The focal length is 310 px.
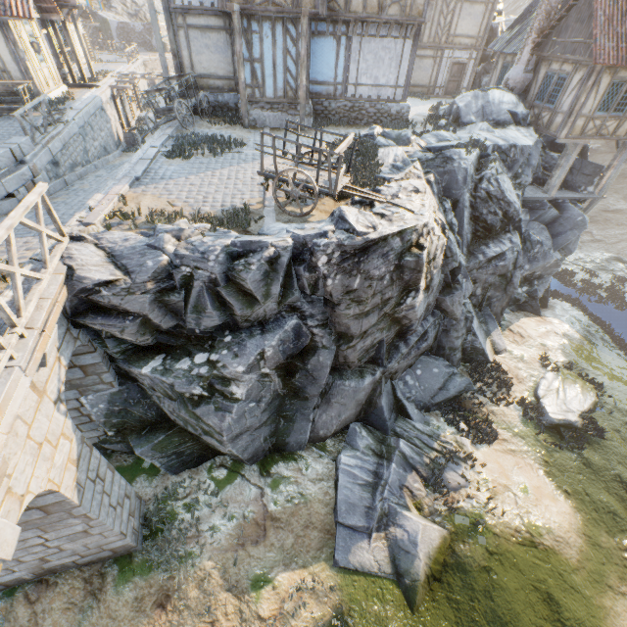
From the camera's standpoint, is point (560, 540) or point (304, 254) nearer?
point (304, 254)

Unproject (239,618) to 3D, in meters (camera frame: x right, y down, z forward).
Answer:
(-1.74, 7.19, 7.38)

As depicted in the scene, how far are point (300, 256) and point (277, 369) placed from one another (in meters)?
3.01

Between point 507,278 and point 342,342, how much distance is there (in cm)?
1065

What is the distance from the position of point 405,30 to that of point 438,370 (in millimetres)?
15009

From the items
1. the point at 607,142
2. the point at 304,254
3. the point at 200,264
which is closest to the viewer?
the point at 200,264

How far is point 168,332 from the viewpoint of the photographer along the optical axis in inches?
299

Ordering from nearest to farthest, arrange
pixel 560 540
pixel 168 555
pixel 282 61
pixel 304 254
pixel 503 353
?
pixel 304 254, pixel 168 555, pixel 560 540, pixel 282 61, pixel 503 353

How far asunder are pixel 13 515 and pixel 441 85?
31.4 m

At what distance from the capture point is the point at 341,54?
47.6ft

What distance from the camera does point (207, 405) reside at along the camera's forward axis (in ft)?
25.1

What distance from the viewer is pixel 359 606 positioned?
25.7ft

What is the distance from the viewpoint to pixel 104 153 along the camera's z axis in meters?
17.8

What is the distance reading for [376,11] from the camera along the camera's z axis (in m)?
13.1

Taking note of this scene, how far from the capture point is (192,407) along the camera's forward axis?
25.3ft

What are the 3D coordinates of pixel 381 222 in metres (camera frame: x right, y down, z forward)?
(1.64, -2.19, 7.57)

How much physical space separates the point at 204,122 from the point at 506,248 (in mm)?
15160

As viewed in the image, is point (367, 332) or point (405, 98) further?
point (405, 98)

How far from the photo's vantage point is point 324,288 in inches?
295

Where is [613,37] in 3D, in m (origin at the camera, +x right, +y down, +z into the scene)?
(13.00, -11.94, 13.57)

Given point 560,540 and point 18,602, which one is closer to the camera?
point 18,602

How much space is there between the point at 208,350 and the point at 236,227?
10.1 feet

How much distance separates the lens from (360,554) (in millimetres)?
8539
